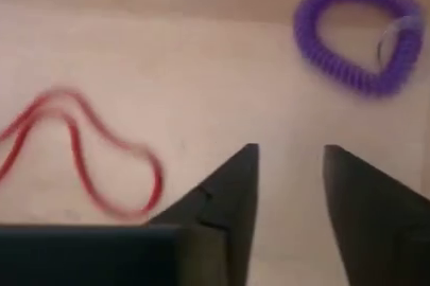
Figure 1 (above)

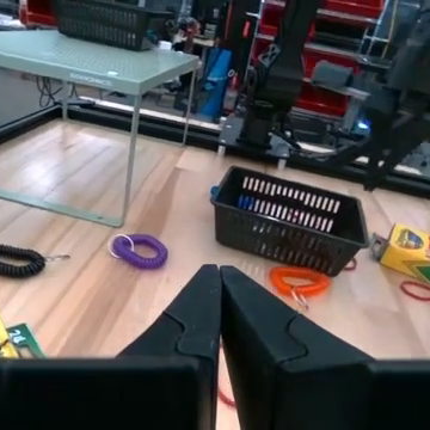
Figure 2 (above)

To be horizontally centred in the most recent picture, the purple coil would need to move right.
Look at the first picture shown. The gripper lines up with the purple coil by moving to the right.
